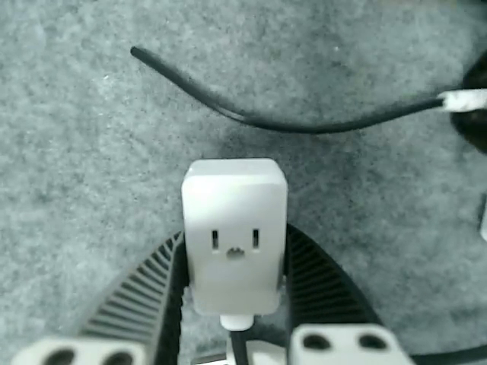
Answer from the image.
1. The white outlet socket at (234, 201) — how long is it? [mm] No need to be exact. Answer in JSON.
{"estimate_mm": 53}
2. What distance is the white outlet socket at (234, 201) from the camera at? [mm] No need to be exact. Answer in JSON.
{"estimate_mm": 103}
3. the white outlet socket at (234, 201), width
[mm] No need to be exact. Answer in JSON.
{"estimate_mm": 31}
